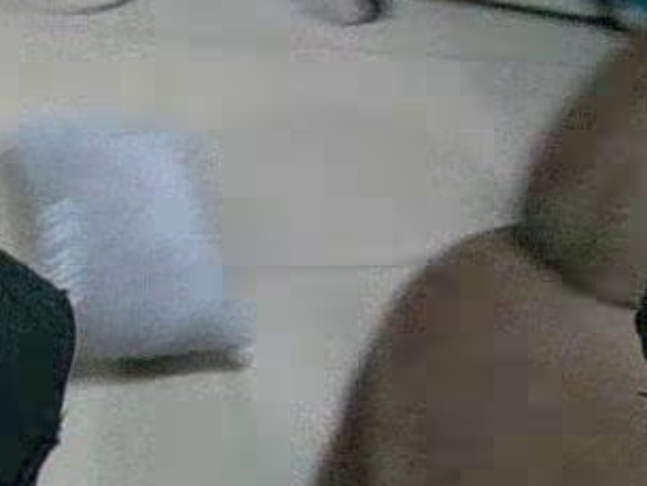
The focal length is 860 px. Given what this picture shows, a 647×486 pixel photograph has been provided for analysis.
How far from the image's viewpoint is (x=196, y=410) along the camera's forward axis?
1.02 meters

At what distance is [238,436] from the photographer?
1.01 meters

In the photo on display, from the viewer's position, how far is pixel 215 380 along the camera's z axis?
1055 mm

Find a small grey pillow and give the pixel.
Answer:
(121,238)

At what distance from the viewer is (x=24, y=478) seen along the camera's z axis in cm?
7.7

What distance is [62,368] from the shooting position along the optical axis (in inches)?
3.71

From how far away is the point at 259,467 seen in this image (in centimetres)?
99.1

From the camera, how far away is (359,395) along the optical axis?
0.72 meters
